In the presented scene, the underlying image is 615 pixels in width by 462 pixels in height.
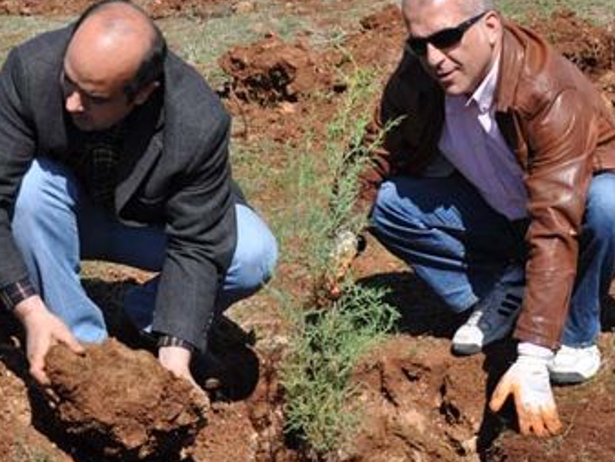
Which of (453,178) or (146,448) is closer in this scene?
(146,448)

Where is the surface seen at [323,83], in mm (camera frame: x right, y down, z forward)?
(85, -768, 6903)

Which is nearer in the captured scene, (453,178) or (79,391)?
(79,391)

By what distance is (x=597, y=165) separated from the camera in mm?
4037

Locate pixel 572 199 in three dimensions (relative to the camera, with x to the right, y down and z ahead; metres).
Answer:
(0.76, -0.09, 3.85)

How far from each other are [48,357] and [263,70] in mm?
3460

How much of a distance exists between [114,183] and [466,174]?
114 centimetres

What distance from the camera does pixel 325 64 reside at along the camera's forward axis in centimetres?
706

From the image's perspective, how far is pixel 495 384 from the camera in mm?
4272

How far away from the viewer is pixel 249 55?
22.6 ft

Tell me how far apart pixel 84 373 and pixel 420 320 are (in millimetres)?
1560

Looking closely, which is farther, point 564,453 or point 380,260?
point 380,260

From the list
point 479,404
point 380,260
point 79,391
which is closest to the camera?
point 79,391

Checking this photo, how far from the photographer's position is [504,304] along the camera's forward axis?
438cm

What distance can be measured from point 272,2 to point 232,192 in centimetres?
441

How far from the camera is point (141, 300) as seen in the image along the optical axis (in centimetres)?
418

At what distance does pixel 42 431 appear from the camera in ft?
12.8

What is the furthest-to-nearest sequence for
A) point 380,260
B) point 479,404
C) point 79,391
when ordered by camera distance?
point 380,260, point 479,404, point 79,391

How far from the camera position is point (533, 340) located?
3.82m

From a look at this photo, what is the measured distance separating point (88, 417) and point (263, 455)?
2.54ft

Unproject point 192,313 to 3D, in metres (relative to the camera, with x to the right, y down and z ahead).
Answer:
(-0.32, 0.23, 3.75)

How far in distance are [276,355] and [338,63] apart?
3083 millimetres

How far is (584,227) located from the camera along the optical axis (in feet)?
13.1
